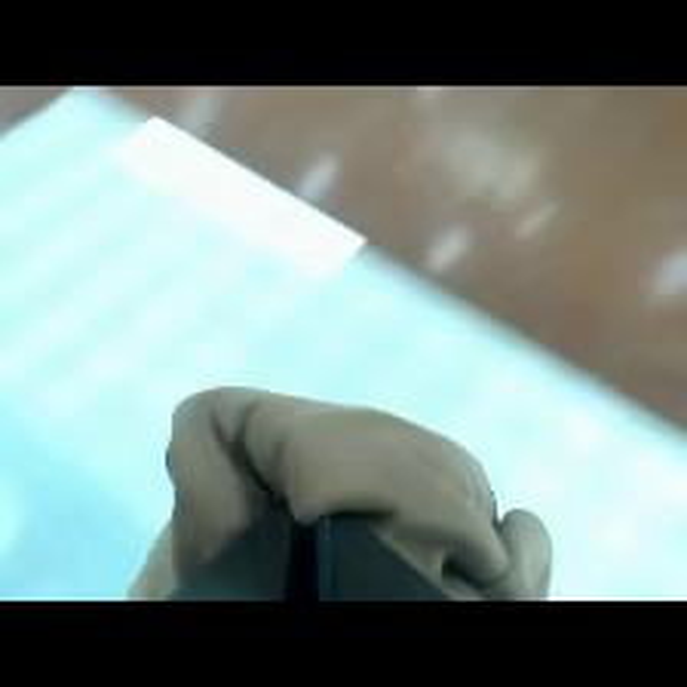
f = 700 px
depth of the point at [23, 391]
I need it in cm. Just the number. 70.0
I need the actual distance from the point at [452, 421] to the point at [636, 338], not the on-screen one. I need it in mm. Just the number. 222
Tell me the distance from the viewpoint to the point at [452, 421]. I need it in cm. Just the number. 67.1
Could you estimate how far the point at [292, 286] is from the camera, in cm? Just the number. 76.2
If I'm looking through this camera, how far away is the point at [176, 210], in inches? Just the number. 32.3
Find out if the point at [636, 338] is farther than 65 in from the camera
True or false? false
